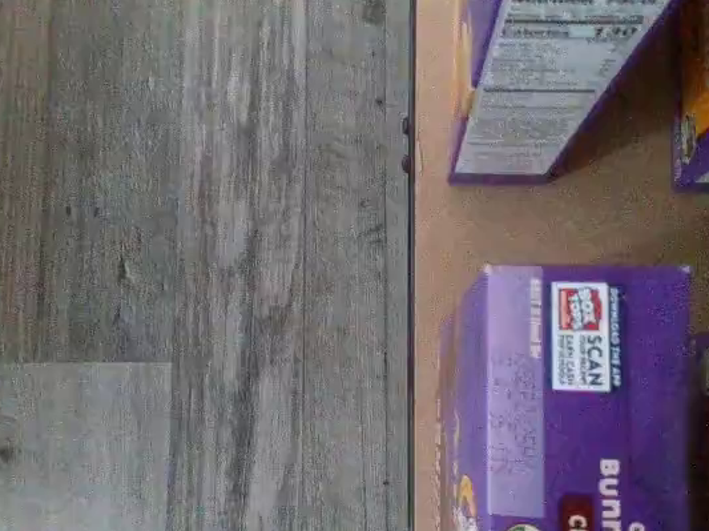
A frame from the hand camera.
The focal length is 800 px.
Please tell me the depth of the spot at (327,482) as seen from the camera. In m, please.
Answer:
0.445 m
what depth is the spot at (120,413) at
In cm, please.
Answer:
45.5 cm
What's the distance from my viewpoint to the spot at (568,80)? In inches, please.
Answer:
10.2 in
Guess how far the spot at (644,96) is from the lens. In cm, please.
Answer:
39.5 cm
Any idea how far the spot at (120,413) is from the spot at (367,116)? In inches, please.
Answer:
8.8 in
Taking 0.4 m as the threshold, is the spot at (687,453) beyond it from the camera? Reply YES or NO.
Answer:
NO
